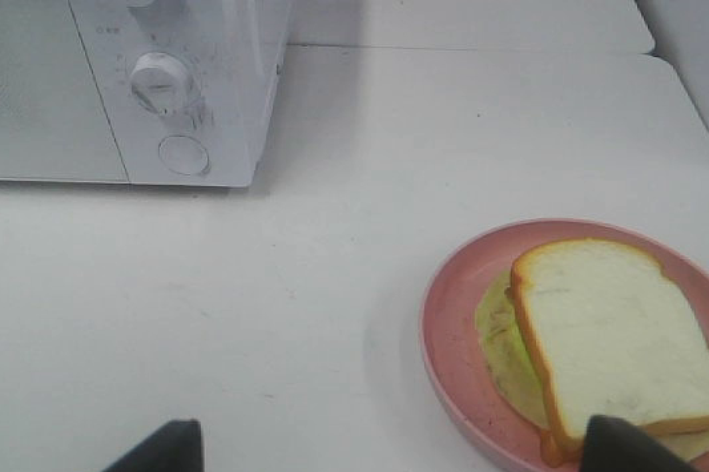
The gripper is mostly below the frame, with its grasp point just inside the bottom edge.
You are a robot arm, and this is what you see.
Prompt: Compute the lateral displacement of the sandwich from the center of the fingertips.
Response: 13.9 cm right, approximately.

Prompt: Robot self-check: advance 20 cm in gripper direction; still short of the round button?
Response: Yes.

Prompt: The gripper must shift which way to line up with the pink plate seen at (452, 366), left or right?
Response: The answer is right.

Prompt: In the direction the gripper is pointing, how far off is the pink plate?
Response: 27.0 cm in the pointing direction.

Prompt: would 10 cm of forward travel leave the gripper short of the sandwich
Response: Yes.

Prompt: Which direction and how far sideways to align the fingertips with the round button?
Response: 14.6 cm left or so.

